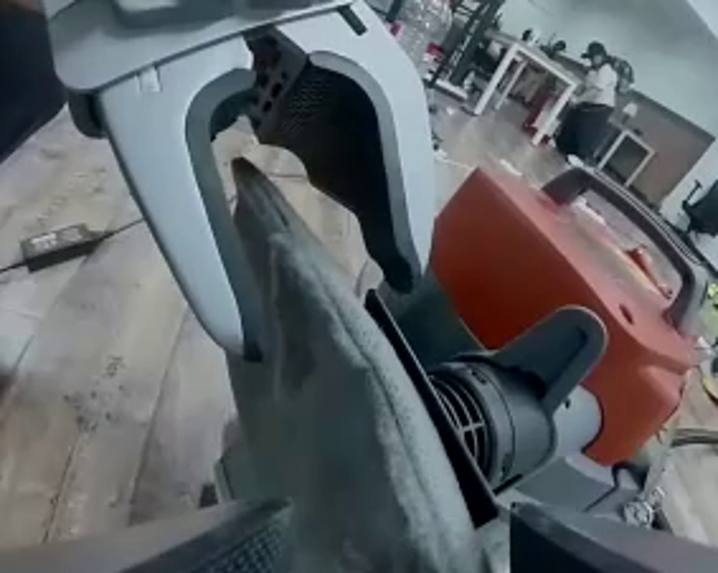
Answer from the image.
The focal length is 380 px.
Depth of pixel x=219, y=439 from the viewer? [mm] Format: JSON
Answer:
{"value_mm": 483}
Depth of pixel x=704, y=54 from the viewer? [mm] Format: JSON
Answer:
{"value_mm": 3671}
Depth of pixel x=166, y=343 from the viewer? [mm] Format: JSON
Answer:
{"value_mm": 561}
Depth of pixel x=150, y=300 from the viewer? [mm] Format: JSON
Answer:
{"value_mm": 608}
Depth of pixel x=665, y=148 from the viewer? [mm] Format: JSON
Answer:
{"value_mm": 4472}
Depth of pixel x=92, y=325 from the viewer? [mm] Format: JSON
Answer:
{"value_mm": 528}
